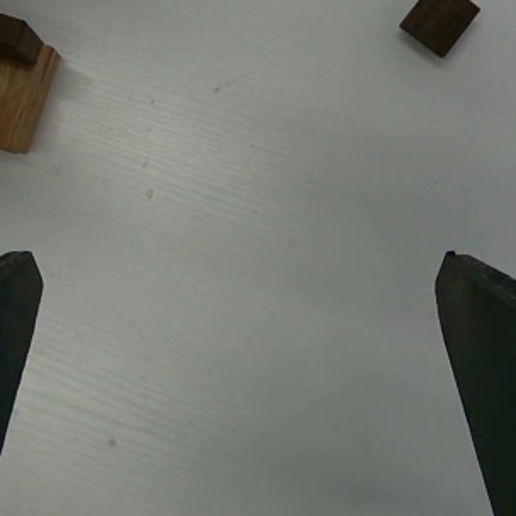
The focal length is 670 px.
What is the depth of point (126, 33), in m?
0.372
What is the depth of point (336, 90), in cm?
36.9
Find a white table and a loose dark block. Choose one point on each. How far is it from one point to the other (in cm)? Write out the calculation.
White table: at (257, 160), depth ≈ 36.4 cm
Loose dark block: at (440, 17), depth ≈ 35.6 cm
Difference across the image ≈ 12.4 cm
Depth difference = 36.4 - 35.6 = 0.8 cm
Straight-line distance = √(difference across the image² + depth difference²) = √(12.4² + 0.8²) = 12.4 cm
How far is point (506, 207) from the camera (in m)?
0.361
